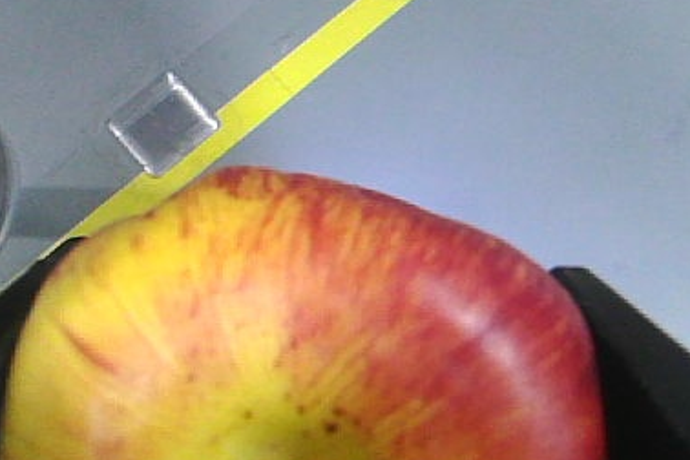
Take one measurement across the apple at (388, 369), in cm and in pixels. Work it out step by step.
Real size ≈ 6.3 cm
Edge pixels: (11, 369), (594, 369)
Size in the image = 594 - 11 = 583 px
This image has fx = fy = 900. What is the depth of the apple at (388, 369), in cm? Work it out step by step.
Distance from the camera = focal length × real size / size in the image = 900 × 6.3 / 583 = 9.7 cm
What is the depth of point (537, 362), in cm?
9.6
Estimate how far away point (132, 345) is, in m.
0.094
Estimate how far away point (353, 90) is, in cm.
122.9
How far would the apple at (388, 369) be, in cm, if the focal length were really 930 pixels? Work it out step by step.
Distance from the camera = focal length × real size / size in the image = 930 × 6.3 / 583 = 10.0 cm
